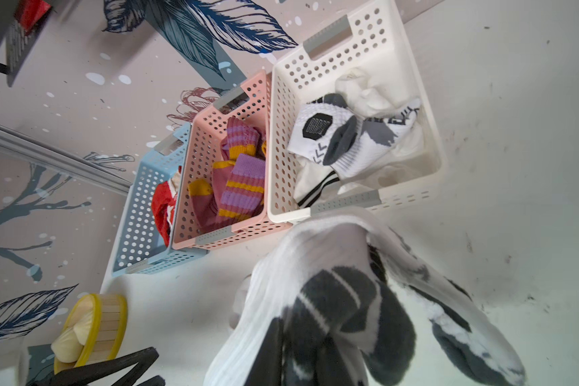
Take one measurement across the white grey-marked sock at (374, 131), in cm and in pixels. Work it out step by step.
True size ≈ 4.7 cm
Edge pixels: (365, 120), (390, 149)
Size in the image = sqrt((390 - 365)^2 + (149 - 120)^2) = 38 px
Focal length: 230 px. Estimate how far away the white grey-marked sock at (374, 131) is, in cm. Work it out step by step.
Distance from the camera = focal length * true size / size in the image = 230 * 4.7 / 38 = 28.4 cm
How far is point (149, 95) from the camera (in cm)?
55.5
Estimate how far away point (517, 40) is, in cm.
29.0
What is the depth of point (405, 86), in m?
0.35
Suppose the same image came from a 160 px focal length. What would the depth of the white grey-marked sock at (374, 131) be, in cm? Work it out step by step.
Distance from the camera = focal length * true size / size in the image = 160 * 4.7 / 38 = 19.8 cm
